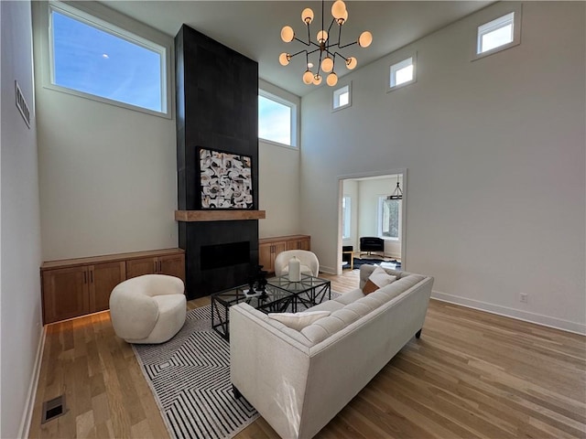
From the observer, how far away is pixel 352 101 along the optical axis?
18.0 ft

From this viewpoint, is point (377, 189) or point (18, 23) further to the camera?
point (377, 189)

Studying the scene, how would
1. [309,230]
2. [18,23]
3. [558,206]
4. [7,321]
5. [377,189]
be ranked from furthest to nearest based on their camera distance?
[377,189] → [309,230] → [558,206] → [18,23] → [7,321]

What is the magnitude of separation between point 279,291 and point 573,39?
4889mm

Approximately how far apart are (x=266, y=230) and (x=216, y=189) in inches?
77.5

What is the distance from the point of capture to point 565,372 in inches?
93.3

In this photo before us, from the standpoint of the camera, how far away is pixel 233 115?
193 inches

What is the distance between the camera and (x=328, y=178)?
607cm

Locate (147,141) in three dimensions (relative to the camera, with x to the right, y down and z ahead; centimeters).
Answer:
(-253, -137, 429)

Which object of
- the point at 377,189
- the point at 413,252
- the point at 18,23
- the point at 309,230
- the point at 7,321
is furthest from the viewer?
the point at 377,189

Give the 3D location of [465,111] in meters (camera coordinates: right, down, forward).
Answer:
(2.77, -1.74, 3.94)

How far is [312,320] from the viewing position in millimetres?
1796

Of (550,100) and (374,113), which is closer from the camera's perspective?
(550,100)

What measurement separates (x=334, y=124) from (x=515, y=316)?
488cm

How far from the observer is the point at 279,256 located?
4805mm

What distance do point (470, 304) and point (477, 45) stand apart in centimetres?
407

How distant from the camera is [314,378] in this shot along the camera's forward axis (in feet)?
4.51

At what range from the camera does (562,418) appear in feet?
6.08

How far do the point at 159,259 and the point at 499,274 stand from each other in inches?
209

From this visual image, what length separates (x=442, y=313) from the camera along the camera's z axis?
12.2ft

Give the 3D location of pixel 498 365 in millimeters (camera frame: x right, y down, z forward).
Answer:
(2062, 1465, 2465)

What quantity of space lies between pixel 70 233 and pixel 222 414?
137 inches

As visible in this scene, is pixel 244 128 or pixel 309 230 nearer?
pixel 244 128
